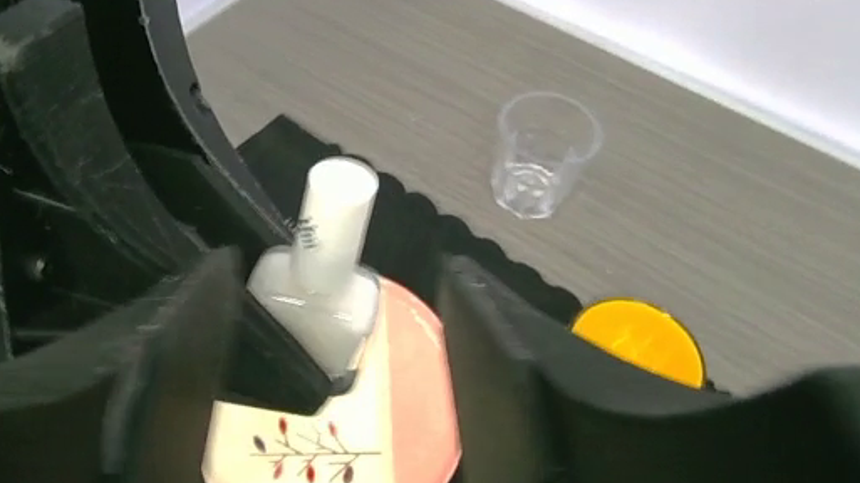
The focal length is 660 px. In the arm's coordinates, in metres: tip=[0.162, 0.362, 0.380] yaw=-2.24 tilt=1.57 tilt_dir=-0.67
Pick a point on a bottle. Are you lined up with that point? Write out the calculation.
Bottle: pixel (314, 285)
Going straight down, the gripper lands at: (330, 292)
Gap right in the image ≈ -0.004 m
Gap up in the image ≈ 0.002 m
Image right, in the arm's axes = (cos(yaw), sin(yaw)) = (cos(-2.24), sin(-2.24)) = (-0.620, -0.784)
Image up, in the arm's axes = (-sin(yaw), cos(yaw)) = (0.784, -0.620)
Move = gap right × image right + gap up × image up = -0.004 × (-0.620, -0.784) + 0.002 × (0.784, -0.620) = (0.004, 0.002) m
Goal = tip + move = (0.162, 0.362) + (0.004, 0.002) = (0.166, 0.364) m
Length of the move = √(0.004² + 0.002²) = 0.004 m
Lined up (within 0.02 m)? 0.004 < 0.02, so yes
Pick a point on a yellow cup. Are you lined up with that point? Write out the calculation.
Yellow cup: pixel (634, 331)
Going straight down, the gripper lands at: (330, 292)
Gap right in the image ≈ 0.204 m
Gap up in the image ≈ 0.141 m, ignoring height (the point only appears below the landing spot because of the viewpoint)
Image right, in the arm's axes = (cos(yaw), sin(yaw)) = (cos(-2.24), sin(-2.24)) = (-0.620, -0.784)
Image up, in the arm's axes = (-sin(yaw), cos(yaw)) = (0.784, -0.620)
Move = gap right × image right + gap up × image up = 0.204 × (-0.620, -0.784) + 0.141 × (0.784, -0.620) = (-0.016, -0.247) m
Goal = tip + move = (0.162, 0.362) + (-0.016, -0.247) = (0.146, 0.115) m
Length of the move = √((-0.016)² + (-0.247)²) = 0.248 m
Lined up (within 0.02 m)? 0.248 ≥ 0.02, so no
